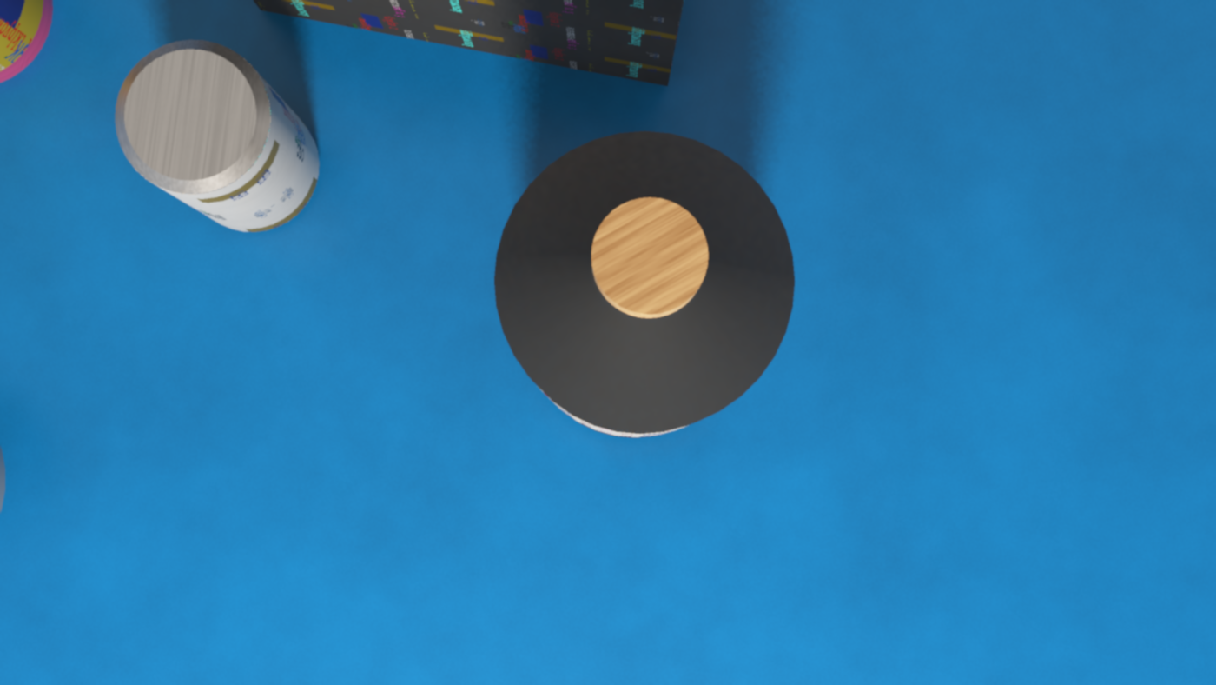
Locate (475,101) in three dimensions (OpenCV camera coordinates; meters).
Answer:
(-0.053, -0.097, 0.867)

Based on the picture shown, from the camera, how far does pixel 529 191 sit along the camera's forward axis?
2.062ft

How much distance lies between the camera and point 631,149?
2.031 ft

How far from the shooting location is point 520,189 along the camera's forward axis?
0.86m

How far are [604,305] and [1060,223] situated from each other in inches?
13.49

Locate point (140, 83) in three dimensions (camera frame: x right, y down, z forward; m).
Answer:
(-0.159, -0.088, 0.732)

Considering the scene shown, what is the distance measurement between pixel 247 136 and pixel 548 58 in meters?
0.16

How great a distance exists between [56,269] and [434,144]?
0.523 ft

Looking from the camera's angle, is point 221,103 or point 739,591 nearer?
point 221,103

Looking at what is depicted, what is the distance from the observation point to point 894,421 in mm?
860

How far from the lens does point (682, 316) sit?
0.58 metres

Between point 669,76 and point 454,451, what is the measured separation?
17.1cm

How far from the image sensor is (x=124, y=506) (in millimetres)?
858

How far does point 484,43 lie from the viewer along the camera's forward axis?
84.7 cm

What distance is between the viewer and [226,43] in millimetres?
868

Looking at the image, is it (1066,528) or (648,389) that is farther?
(1066,528)

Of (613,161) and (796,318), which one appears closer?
(613,161)
